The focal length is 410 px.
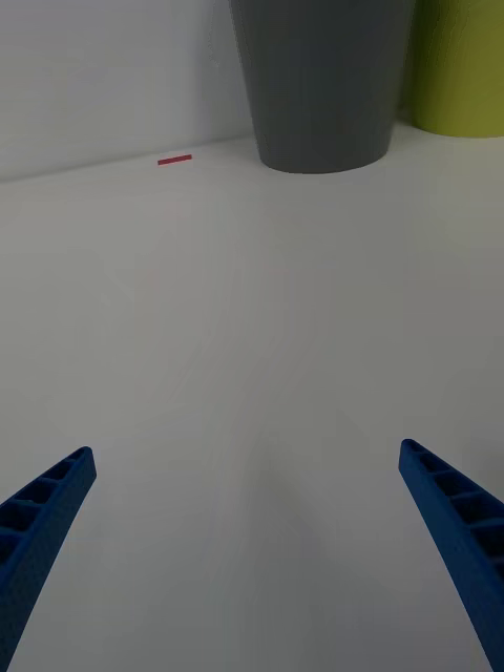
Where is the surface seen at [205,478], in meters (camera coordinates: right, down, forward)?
(-0.020, 0.063, 0.184)

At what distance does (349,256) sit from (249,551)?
23.1cm

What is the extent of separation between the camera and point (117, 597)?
0.489 feet

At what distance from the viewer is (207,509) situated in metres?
0.17

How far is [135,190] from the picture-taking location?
483 millimetres

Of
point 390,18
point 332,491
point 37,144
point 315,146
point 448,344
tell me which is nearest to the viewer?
point 332,491

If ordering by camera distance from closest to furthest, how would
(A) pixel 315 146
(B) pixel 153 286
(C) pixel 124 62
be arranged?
(B) pixel 153 286 → (A) pixel 315 146 → (C) pixel 124 62

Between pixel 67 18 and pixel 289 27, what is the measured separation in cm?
27.9

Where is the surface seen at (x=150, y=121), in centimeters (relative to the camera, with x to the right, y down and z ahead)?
(-13.5, -29.2, 55.2)

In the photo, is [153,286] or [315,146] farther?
[315,146]

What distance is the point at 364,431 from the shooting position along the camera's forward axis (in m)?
0.19

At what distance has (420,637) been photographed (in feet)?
0.42

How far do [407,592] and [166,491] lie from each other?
10.2 cm

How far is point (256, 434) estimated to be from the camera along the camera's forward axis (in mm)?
200

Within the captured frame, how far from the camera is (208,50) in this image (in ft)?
1.68

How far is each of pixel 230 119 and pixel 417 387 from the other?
19.74 inches

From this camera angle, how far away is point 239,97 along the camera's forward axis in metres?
0.55

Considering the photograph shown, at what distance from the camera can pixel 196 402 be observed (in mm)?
223

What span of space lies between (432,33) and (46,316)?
49.0 centimetres

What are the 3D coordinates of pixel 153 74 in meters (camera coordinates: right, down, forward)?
(-0.122, -0.334, 0.517)

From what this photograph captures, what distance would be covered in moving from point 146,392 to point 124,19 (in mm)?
477

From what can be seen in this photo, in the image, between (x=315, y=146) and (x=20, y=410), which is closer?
(x=20, y=410)
